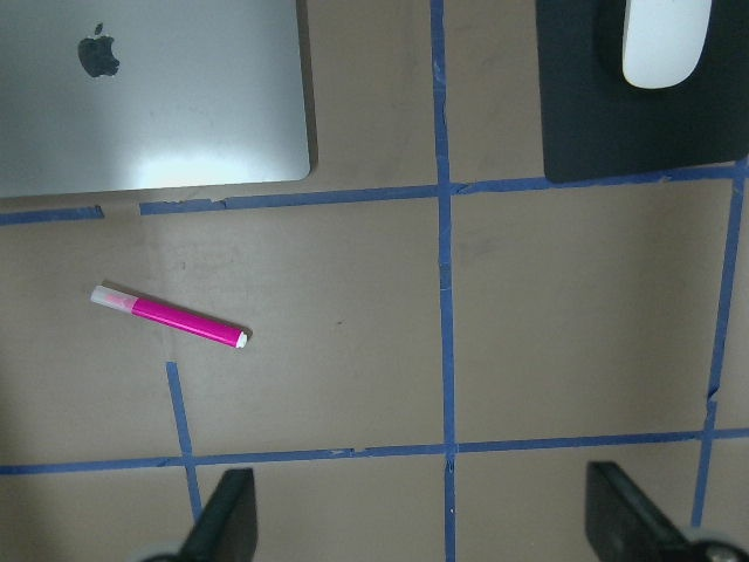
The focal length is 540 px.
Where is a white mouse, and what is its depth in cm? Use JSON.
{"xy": [664, 29], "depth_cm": 39.0}
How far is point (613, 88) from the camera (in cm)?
41.9
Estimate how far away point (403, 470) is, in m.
0.514
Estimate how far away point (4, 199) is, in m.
0.447
